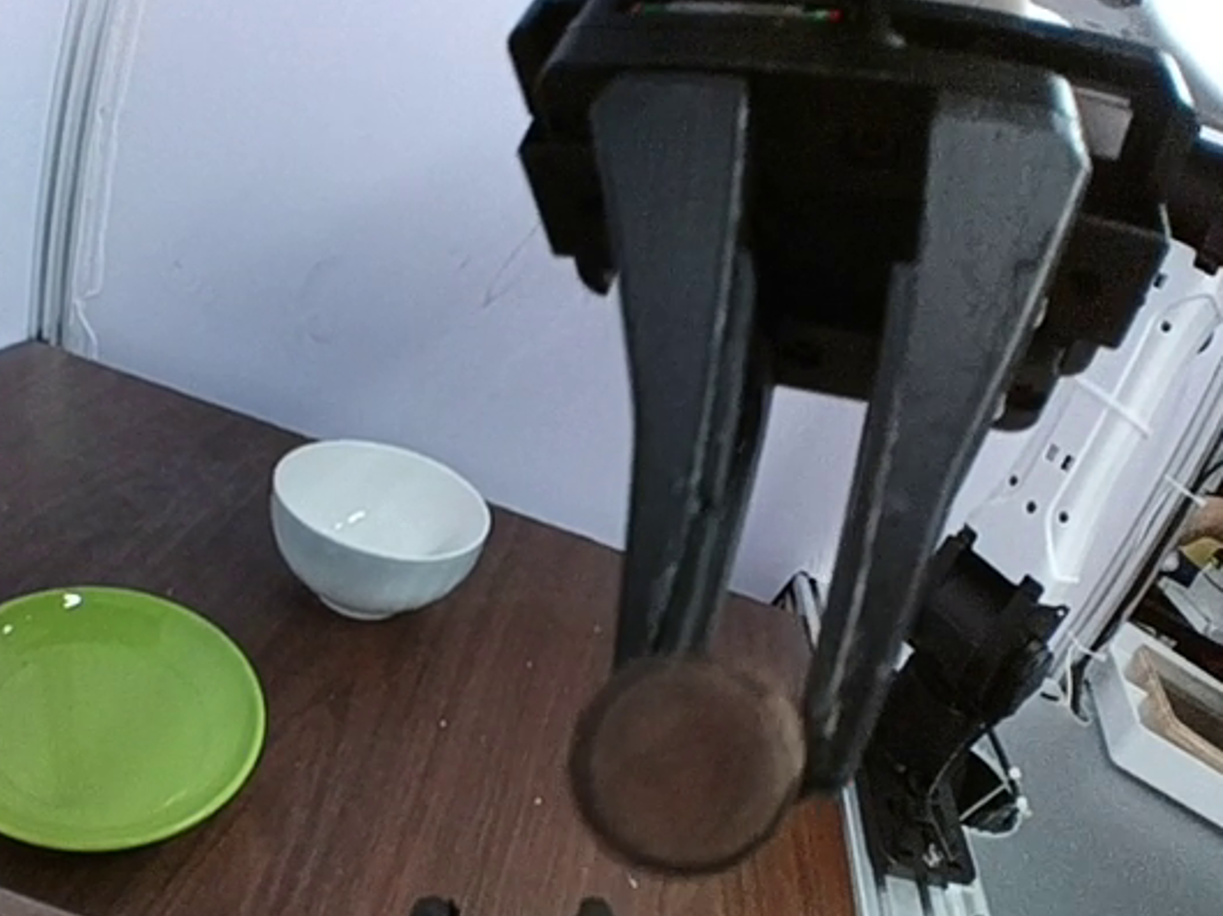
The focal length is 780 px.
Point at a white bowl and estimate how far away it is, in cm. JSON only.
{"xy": [377, 560], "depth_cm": 36.2}
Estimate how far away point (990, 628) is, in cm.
34.7
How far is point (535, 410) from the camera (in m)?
0.61
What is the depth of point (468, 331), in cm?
59.7
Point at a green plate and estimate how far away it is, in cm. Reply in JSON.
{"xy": [91, 715], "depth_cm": 29.5}
